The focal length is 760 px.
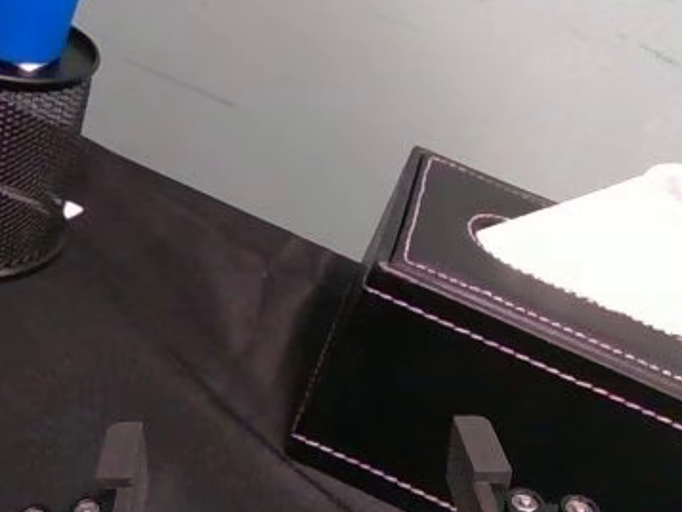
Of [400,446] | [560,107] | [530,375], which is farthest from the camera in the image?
[560,107]

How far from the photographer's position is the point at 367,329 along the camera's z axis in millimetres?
268

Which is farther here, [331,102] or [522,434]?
[331,102]

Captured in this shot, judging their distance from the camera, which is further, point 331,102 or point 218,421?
point 331,102

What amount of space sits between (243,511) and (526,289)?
0.128 m

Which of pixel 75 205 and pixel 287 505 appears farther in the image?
pixel 75 205

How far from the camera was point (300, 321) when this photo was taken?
374mm

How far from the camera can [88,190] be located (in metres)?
0.399

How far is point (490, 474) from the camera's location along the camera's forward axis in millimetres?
153

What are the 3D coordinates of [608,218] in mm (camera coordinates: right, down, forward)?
(100, -15, 300)

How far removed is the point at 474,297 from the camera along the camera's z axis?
0.261 metres

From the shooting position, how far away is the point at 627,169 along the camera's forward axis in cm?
64.4

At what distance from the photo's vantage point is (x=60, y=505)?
9.43 inches

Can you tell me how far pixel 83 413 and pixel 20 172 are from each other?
0.099m

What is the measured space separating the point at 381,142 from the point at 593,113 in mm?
175

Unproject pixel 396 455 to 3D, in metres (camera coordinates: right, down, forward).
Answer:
(0.020, 0.074, 0.291)

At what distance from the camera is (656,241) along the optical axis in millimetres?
299

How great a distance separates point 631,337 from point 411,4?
0.416m

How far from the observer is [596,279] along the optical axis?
0.983ft

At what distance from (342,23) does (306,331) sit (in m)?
0.361

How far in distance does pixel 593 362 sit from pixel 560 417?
2.5 centimetres

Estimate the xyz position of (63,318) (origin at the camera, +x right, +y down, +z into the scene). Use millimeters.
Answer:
(-118, 27, 310)

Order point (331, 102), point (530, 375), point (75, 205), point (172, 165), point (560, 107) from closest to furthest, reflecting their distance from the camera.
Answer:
point (530, 375), point (75, 205), point (560, 107), point (331, 102), point (172, 165)
